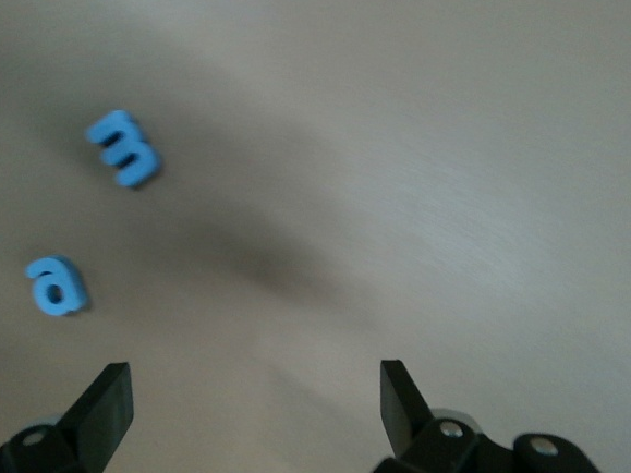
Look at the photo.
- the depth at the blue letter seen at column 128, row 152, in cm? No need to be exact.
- Roughly 22cm.
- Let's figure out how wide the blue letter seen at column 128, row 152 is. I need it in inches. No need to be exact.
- Somewhere near 1in.
